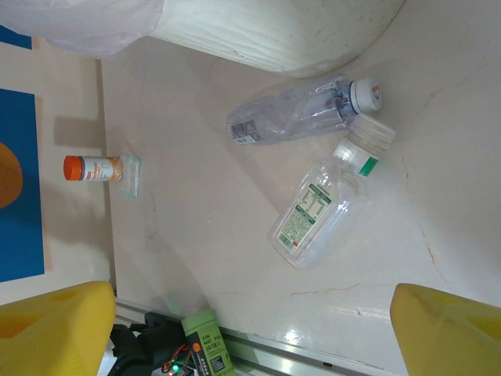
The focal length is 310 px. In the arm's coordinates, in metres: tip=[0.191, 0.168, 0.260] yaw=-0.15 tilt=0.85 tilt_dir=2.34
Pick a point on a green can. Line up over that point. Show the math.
Green can: pixel (211, 356)
Spot straight below the gripper: (435, 226)
Gap right in the image ≈ -0.268 m
Gap up in the image ≈ -0.204 m
Image right, in the arm's axes = (cos(yaw), sin(yaw)) = (cos(-0.15), sin(-0.15)) = (0.989, -0.149)
Image up, in the arm's axes = (-sin(yaw), cos(yaw)) = (0.149, 0.989)
Move = gap right × image right + gap up × image up = -0.268 × (0.989, -0.149) + (-0.204) × (0.149, 0.989) = (-0.295, -0.162) m
New position = tip + move = (0.191, 0.168) + (-0.295, -0.162) = (-0.104, 0.006) m
Length of the move = √((-0.295)² + (-0.162)²) = 0.337 m
Already lined up (within 0.02 m)? 0.337 ≥ 0.02, so no
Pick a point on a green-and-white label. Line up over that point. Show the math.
Green-and-white label: pixel (315, 201)
Spot straight below the gripper: (435, 226)
Gap right in the image ≈ -0.089 m
Gap up in the image ≈ 0.021 m
Image right, in the arm's axes = (cos(yaw), sin(yaw)) = (cos(-0.15), sin(-0.15)) = (0.989, -0.149)
Image up, in the arm's axes = (-sin(yaw), cos(yaw)) = (0.149, 0.989)
Move = gap right × image right + gap up × image up = -0.089 × (0.989, -0.149) + 0.021 × (0.149, 0.989) = (-0.085, 0.034) m
New position = tip + move = (0.191, 0.168) + (-0.085, 0.034) = (0.106, 0.202) m
Length of the move = √((-0.085)² + 0.034²) = 0.092 m
Already lined up (within 0.02 m)? 0.092 ≥ 0.02, so no
